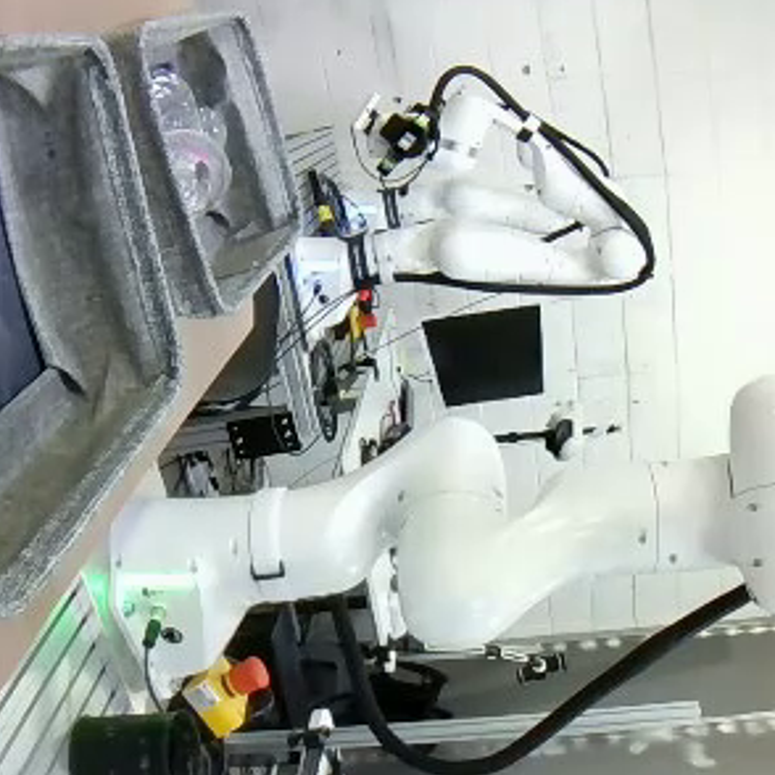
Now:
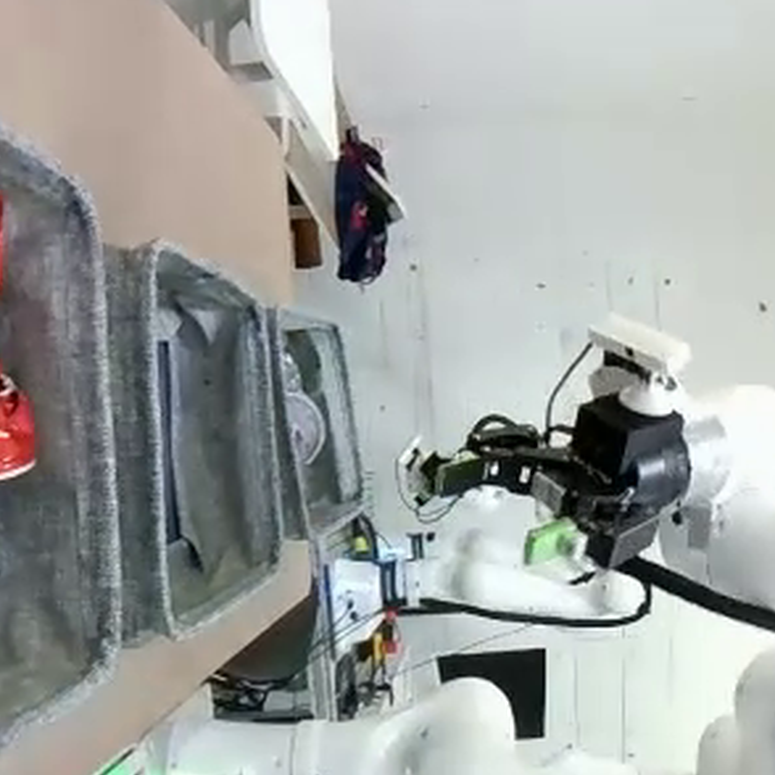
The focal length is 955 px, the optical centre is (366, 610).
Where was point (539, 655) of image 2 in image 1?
[532, 311]
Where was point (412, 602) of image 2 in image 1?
[386, 278]
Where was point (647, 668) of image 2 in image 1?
[647, 304]
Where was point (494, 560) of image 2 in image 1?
[475, 217]
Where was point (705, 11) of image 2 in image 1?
out of view
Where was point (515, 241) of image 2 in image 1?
out of view
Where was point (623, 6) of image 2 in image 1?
out of view
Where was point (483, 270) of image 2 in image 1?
out of view
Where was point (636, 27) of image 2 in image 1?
out of view
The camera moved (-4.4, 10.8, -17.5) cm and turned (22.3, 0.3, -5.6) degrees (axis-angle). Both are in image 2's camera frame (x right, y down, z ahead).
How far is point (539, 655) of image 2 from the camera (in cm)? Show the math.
In image 1: (532, 311)
Lens distortion: too large to triangulate
Estimated depth: about 303.9 cm
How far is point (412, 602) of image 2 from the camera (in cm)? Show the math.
In image 1: (386, 278)
Lens distortion: too large to triangulate
Estimated depth: about 222.8 cm
